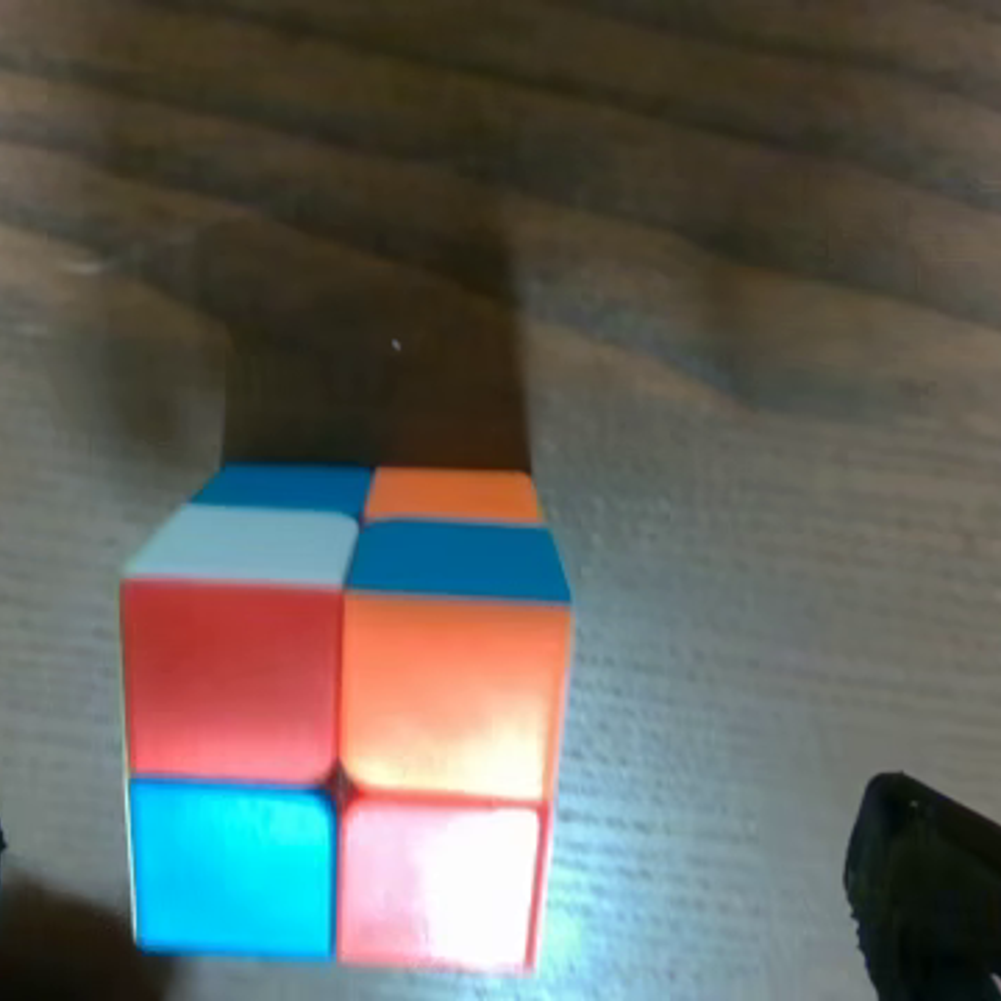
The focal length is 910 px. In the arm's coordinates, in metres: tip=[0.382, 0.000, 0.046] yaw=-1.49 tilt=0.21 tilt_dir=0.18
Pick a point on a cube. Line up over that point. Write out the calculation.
Cube: at (343, 596)
Where the gripper would land: (403, 793)
Error right in the image ≈ -0.006 m
Error up in the image ≈ 0.024 m
Image right, in the arm's axes = (cos(yaw), sin(yaw)) = (cos(-1.49), sin(-1.49)) = (0.081, -0.997)
Image up, in the arm's axes = (-sin(yaw), cos(yaw)) = (0.997, 0.081)
Move = error right × image right + error up × image up = -0.006 × (0.081, -0.997) + 0.024 × (0.997, 0.081) = (0.023, 0.008) m
Goal = tip + move = (0.382, 0.000) + (0.023, 0.008) = (0.405, 0.008) m
Distance to move = √(0.023² + 0.008²) = 0.024 m
Lined up before the move (within 0.02 m)? 0.024 ≥ 0.02, so no
